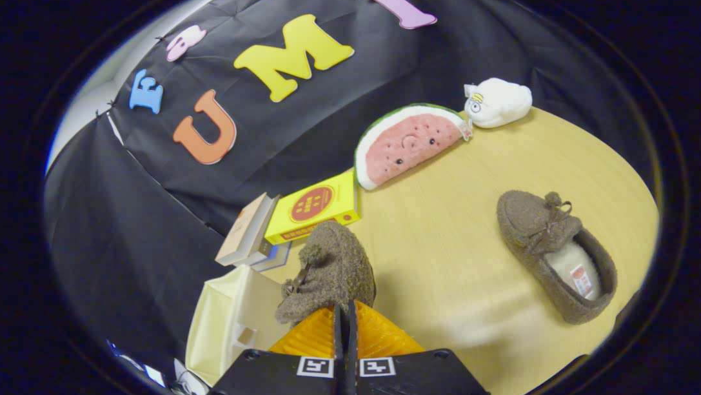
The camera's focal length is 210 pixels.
Estimate the real-world distance between the tan box at (248,228) and the point at (199,117).
=> 0.621 meters
The watermelon-slice plush at (410,143) vs the tan box at (248,228), which is nearer the lens?
=> That would be the watermelon-slice plush.
Of the wooden table at (452,264) and the white plush at (498,103), which one is farther from the camera?
=> The white plush is the more distant one.
Measure the straight-line distance from the white plush at (498,103) to the watermelon-slice plush at (410,143).
=> About 0.258 meters, straight-line.
